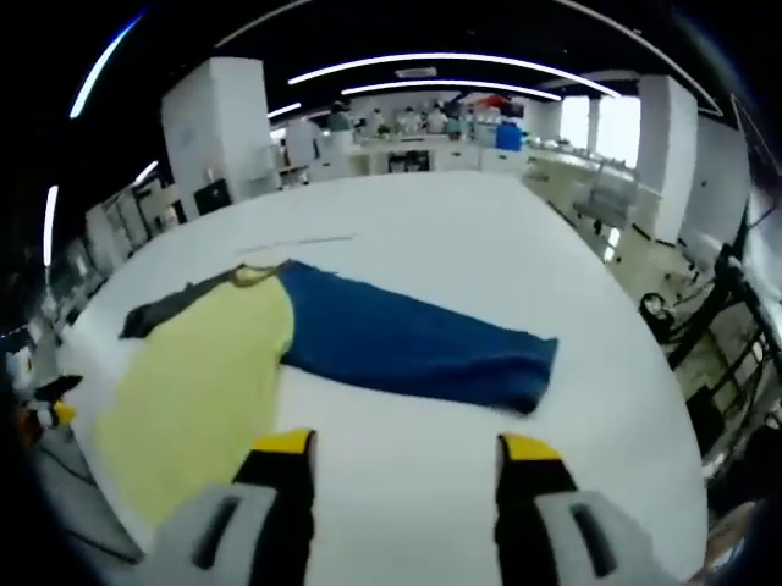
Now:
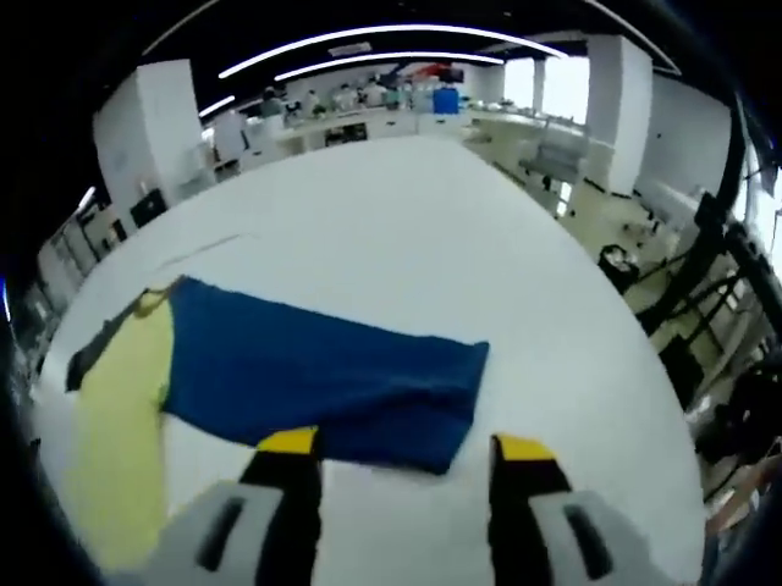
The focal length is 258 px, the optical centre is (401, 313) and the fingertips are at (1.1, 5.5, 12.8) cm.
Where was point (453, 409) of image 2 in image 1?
[533, 375]
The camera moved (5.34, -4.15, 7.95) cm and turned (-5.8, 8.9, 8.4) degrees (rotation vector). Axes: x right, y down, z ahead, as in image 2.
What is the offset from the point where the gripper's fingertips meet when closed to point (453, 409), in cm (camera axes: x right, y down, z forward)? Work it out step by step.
Match in image 1: (533, 375)
Lens distortion: significant, but it mostly cancels in the depth
Corrected for the turn = (533, 375) rotated by (5.8, -8.9, -8.4) degrees = (489, 329)
Parallax in y = 329 - 409 = -80 px
Pixels from centre = 329 - 313 = 16 px
Depth = (focal length · move down - pixels from centre · move ahead) / parallax = (258 · (-4.15) - 16 · 7.95) / (-80) = (-1070.7 - 127.2) / (-80) = -1197.9 / (-80) = 15.0 cm
Right of the camera ≈ 3.3 cm
Down from the camera ≈ 6.0 cm
From the fingertips = (right, down, depth) - fingertips = (3.3, 6.0, 15.0) - (1.1, 5.5, 12.8) = (2.2, 0.5, 2.2) cm
Would the fingertips close on that exact spot? no
